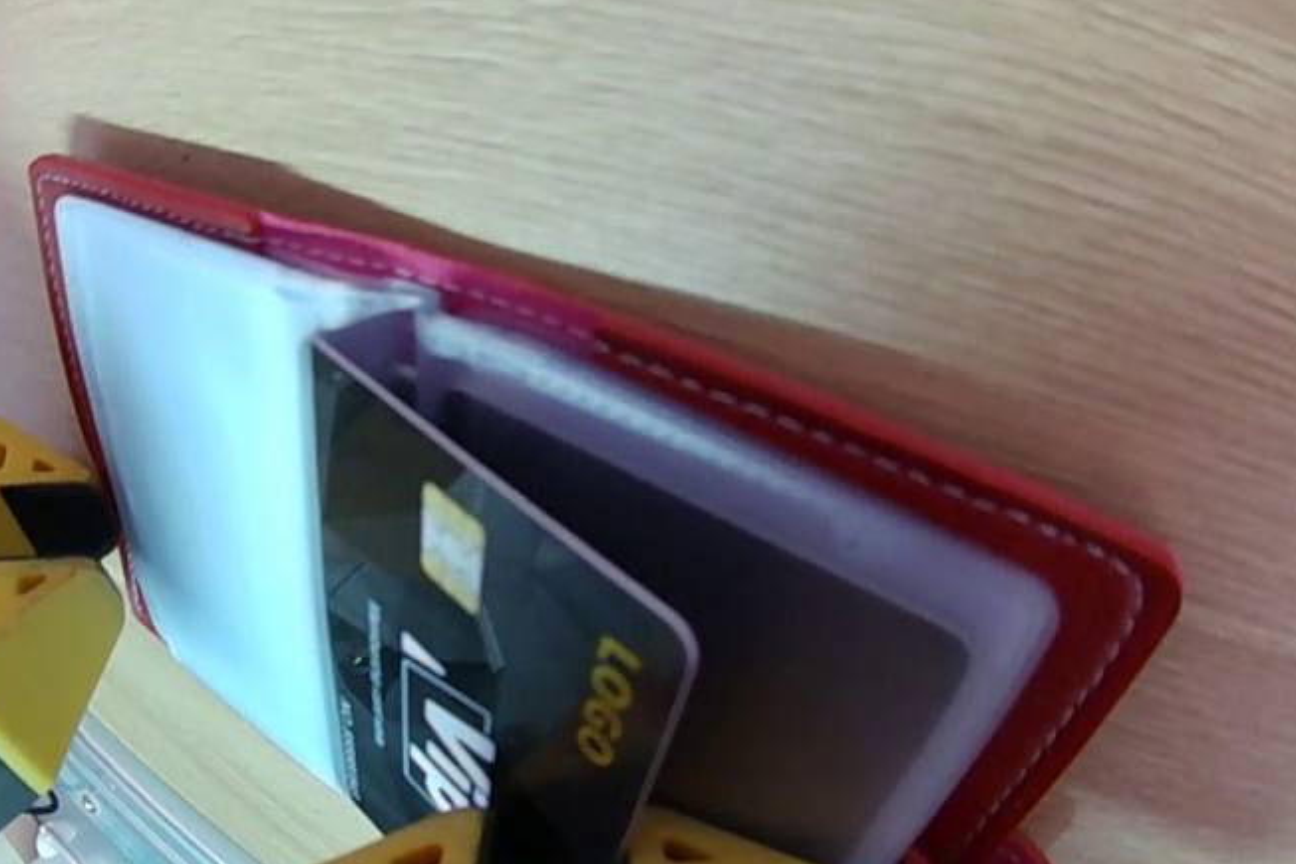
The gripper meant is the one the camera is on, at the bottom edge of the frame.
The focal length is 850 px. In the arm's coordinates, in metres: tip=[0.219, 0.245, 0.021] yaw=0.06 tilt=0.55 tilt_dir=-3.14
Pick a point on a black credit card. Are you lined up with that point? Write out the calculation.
Black credit card: at (515, 656)
Spot straight below the gripper: (565, 839)
Offset right in the image ≈ -0.004 m
Offset up in the image ≈ 0.029 m
Image right, in the arm's axes = (cos(yaw), sin(yaw)) = (cos(0.06), sin(0.06)) = (0.998, 0.060)
Image up, in the arm's axes = (-sin(yaw), cos(yaw)) = (-0.060, 0.998)
Move = offset right * image right + offset up * image up = -0.004 * (0.998, 0.060) + 0.029 * (-0.060, 0.998) = (-0.006, 0.029) m
New position = tip + move = (0.219, 0.245) + (-0.006, 0.029) = (0.213, 0.274) m
Distance to move = sqrt((-0.006)^2 + 0.029^2) = 0.030 m
Lined up (within 0.02 m)? 0.030 >= 0.02, so no
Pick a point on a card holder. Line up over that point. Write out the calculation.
Card holder: at (1092, 576)
Spot straight below the gripper: (565, 839)
Offset right in the image ≈ 0.044 m
Offset up in the image ≈ 0.046 m
Image right, in the arm's axes = (cos(yaw), sin(yaw)) = (cos(0.06), sin(0.06)) = (0.998, 0.060)
Image up, in the arm's axes = (-sin(yaw), cos(yaw)) = (-0.060, 0.998)
Move = offset right * image right + offset up * image up = 0.044 * (0.998, 0.060) + 0.046 * (-0.060, 0.998) = (0.041, 0.049) m
New position = tip + move = (0.219, 0.245) + (0.041, 0.049) = (0.260, 0.294) m
Distance to move = sqrt(0.041^2 + 0.049^2) = 0.064 m
Lined up already (within 0.02 m)? 0.064 >= 0.02, so no
